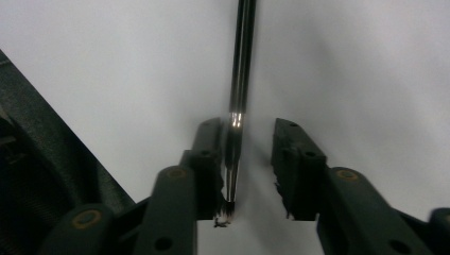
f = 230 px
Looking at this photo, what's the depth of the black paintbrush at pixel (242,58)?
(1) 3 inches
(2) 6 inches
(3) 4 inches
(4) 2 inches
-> 3
